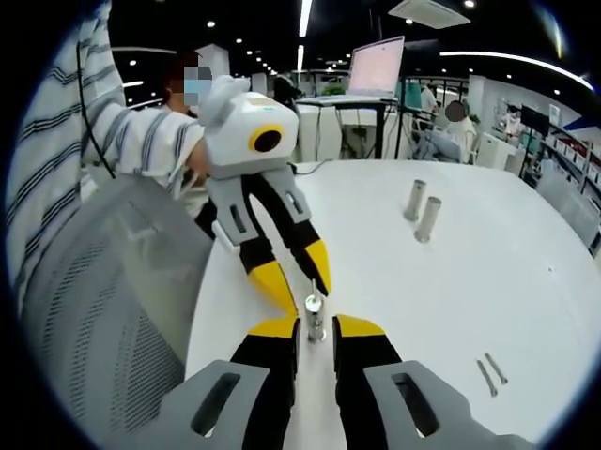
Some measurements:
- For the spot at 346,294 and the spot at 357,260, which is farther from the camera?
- The spot at 357,260
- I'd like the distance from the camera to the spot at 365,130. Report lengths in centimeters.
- 210cm
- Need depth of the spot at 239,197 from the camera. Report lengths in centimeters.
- 16cm
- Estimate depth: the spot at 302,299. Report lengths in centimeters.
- 20cm
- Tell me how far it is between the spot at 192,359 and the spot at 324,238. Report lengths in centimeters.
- 22cm
